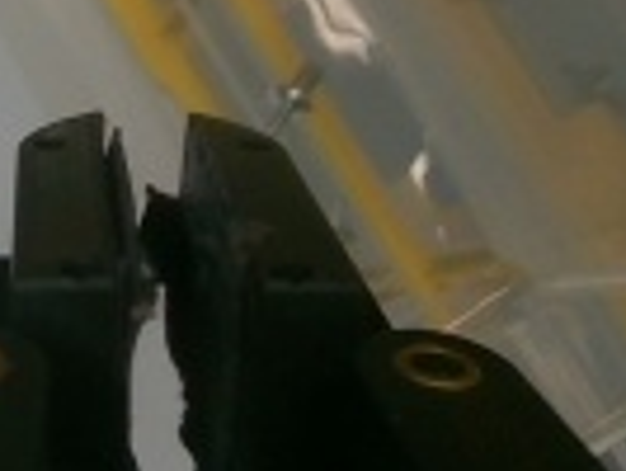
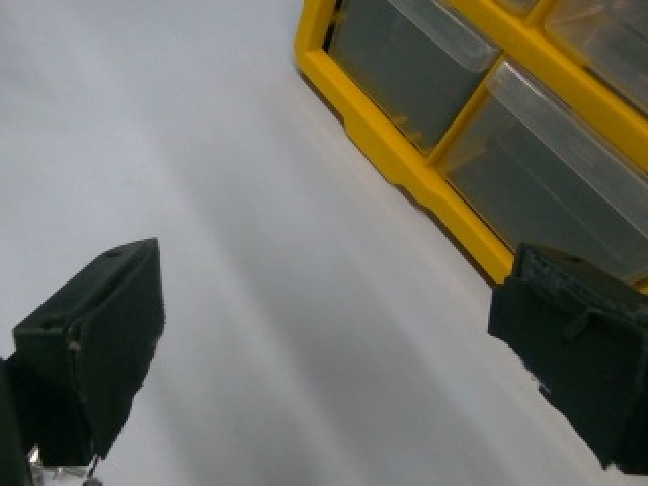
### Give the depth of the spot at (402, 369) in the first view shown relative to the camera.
0.077 meters

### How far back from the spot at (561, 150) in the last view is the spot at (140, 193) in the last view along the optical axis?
0.034 meters

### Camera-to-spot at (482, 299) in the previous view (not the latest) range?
0.301 meters

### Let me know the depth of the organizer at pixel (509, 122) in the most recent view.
0.230 meters

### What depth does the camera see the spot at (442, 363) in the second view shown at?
0.240 meters

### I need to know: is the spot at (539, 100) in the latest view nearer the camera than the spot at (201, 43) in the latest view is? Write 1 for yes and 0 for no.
1

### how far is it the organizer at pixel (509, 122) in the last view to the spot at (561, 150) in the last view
0.033 meters

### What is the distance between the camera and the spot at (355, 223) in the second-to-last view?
0.333 meters

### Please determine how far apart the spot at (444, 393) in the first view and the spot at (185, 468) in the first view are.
0.355 meters

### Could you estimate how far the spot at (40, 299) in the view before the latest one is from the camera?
0.075 meters

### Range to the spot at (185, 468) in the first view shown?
0.415 meters

